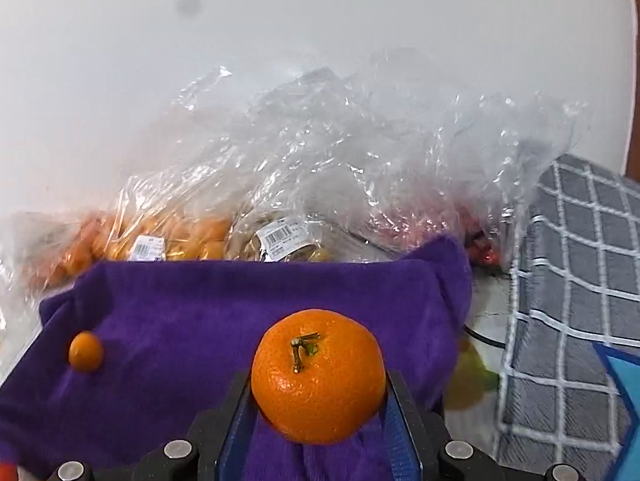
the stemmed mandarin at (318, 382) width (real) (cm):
4.0
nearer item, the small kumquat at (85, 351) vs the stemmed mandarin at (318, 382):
stemmed mandarin
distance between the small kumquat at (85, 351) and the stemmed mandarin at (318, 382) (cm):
24.7
